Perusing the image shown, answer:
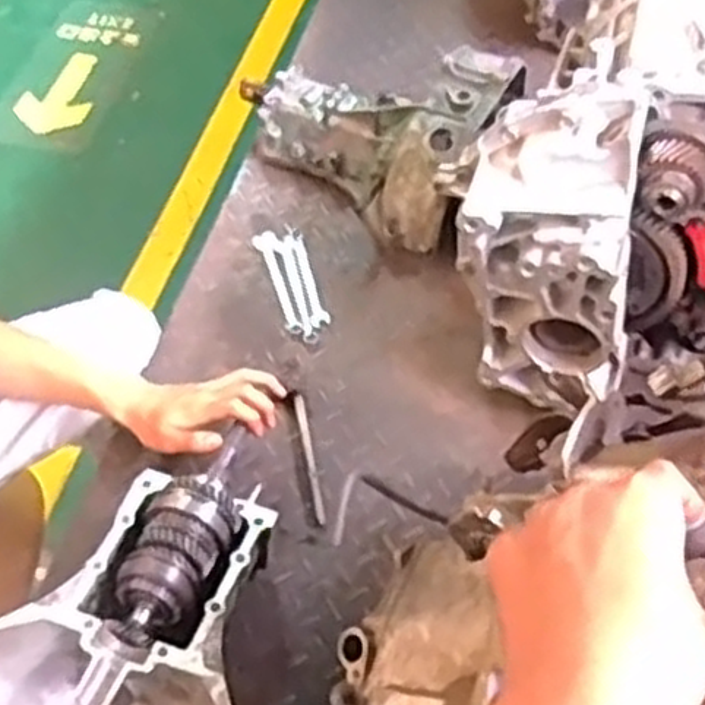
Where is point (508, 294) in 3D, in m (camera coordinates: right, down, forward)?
(0.155, -0.057, 1.009)

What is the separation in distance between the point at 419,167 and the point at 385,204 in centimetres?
6.2

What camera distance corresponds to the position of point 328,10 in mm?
1621

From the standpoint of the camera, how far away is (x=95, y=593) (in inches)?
35.33

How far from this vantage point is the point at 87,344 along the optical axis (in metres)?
1.156

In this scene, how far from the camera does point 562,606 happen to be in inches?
14.25

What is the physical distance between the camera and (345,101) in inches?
52.15

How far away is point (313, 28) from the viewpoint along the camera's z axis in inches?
63.30

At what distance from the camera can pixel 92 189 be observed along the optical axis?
2398 millimetres

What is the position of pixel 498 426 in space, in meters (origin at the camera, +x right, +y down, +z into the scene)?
(0.158, 0.080, 1.103)

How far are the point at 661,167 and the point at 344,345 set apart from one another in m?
0.435

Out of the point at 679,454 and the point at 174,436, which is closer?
the point at 679,454

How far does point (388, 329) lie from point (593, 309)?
0.947ft

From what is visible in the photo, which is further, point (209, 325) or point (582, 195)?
point (209, 325)

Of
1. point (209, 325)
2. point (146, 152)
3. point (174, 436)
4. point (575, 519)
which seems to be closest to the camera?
point (575, 519)

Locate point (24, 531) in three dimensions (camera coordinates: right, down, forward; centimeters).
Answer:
(-45.5, 24.8, 139.7)

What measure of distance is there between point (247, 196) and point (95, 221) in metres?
1.091

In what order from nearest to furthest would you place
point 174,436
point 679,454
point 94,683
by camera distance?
point 679,454, point 94,683, point 174,436

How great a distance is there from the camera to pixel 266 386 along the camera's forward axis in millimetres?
1047

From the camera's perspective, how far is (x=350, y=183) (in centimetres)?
132.5

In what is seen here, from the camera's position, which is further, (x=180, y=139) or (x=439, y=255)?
(x=180, y=139)

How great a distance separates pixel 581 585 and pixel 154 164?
2238 millimetres

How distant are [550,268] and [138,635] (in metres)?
0.498
